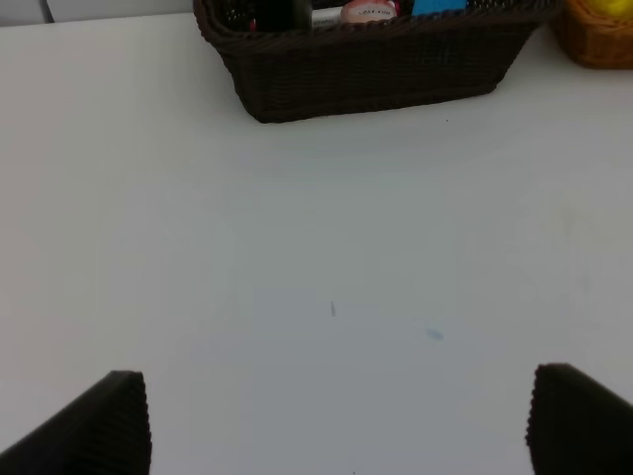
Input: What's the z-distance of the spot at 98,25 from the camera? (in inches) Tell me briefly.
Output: Depth: 24.0 inches.
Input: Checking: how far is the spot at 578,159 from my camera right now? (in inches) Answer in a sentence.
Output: I'd say 19.8 inches.
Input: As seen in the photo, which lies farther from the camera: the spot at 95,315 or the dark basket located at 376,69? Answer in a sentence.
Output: That's the dark basket located at 376,69.
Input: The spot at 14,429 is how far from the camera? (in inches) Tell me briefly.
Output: 13.9 inches from the camera.
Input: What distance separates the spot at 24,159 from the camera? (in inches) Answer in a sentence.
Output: It's about 19.1 inches away.
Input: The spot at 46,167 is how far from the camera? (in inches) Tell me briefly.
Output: Around 18.9 inches.
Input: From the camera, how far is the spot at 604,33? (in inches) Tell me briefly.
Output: Estimated at 20.5 inches.
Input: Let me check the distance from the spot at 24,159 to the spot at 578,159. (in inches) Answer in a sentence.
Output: It's about 17.8 inches.
